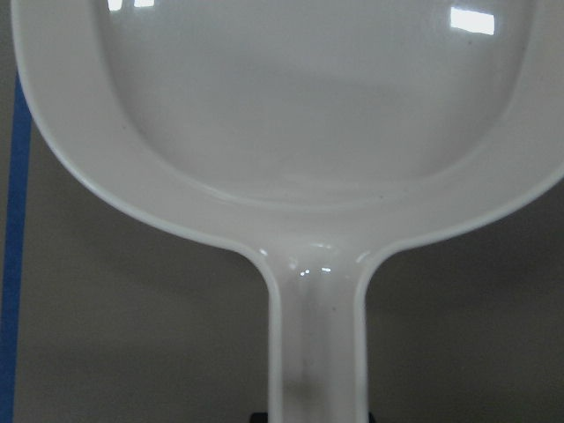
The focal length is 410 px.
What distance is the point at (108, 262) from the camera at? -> About 205 millimetres.
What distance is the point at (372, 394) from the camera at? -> About 205 millimetres.
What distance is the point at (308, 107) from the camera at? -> About 189 millimetres.
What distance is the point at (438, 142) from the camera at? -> About 188 millimetres.
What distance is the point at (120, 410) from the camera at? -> About 210 millimetres.
